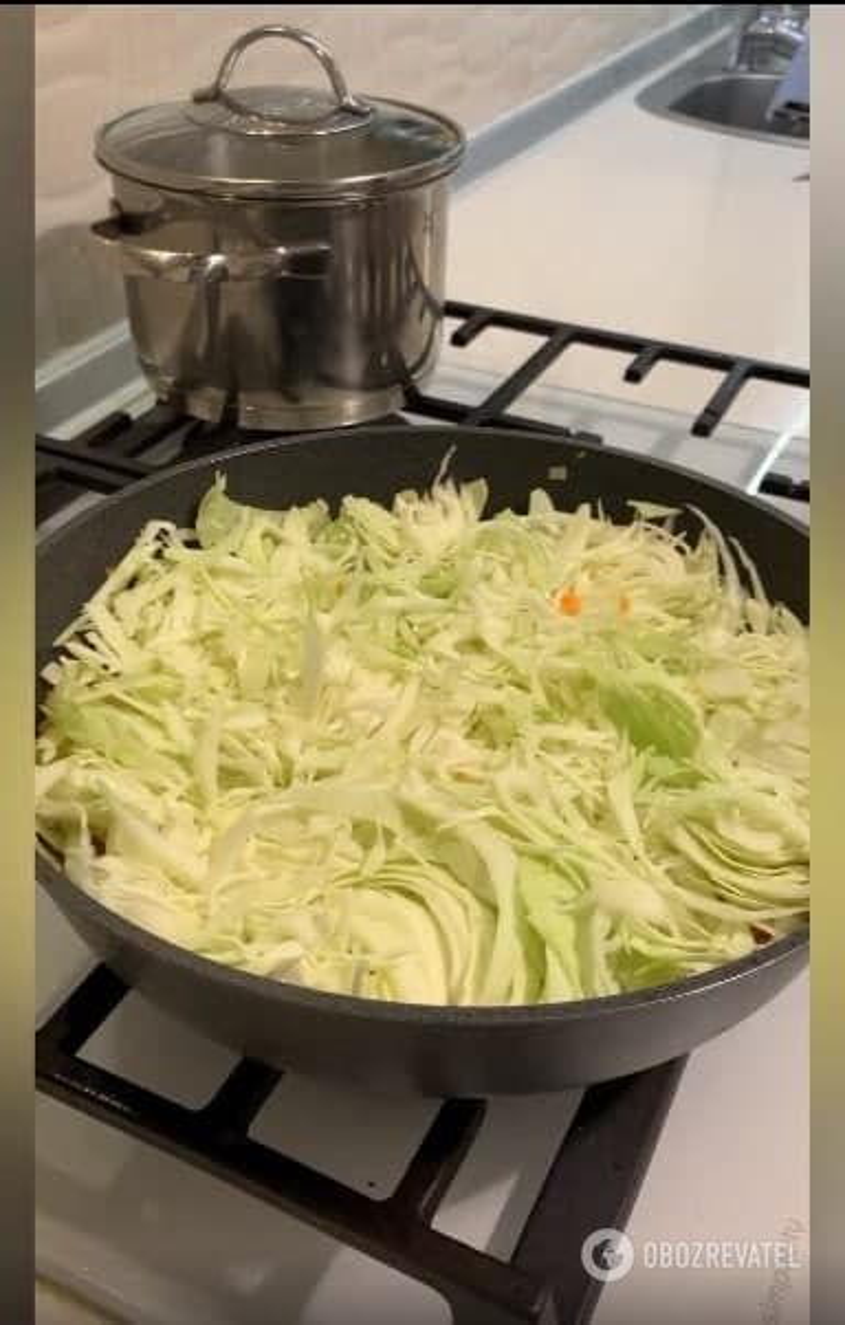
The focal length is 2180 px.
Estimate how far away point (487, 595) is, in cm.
99.3
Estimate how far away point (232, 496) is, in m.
1.018
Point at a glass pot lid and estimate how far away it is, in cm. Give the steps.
Position in the image: (280, 139)
Edges: (100, 135), (461, 139)
Apparent span = √((461 - 100)² + (139 - 135)²) = 361 px
True span ≈ 18.5 cm
Distance from the camera = focal length × true span / apparent span = 2180 × 18.5 / 361 = 111.7 cm
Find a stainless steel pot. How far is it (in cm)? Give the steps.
Position in the image: (282, 245)
Edges: (221, 64), (344, 421)
Apparent span = √((344 - 221)² + (421 - 64)²) = 378 px
True span ≈ 19.3 cm
Distance from the camera = focal length × true span / apparent span = 2180 × 19.3 / 378 = 111.3 cm
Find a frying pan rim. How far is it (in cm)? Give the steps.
Position in the image: (399, 1006)
Edges: (247, 452), (511, 1020)
Apparent span = √((511 - 247)² + (1020 - 452)²) = 626 px
True span ≈ 20.7 cm
Distance from the camera = focal length × true span / apparent span = 2180 × 20.7 / 626 = 72.1 cm
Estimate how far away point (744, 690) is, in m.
0.931
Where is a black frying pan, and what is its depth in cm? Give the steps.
Position in the image: (375, 1022)
Edges: (348, 434), (474, 1088)
Apparent span = √((474 - 348)² + (1088 - 434)²) = 666 px
True span ≈ 22.7 cm
Distance from the camera = focal length × true span / apparent span = 2180 × 22.7 / 666 = 74.3 cm
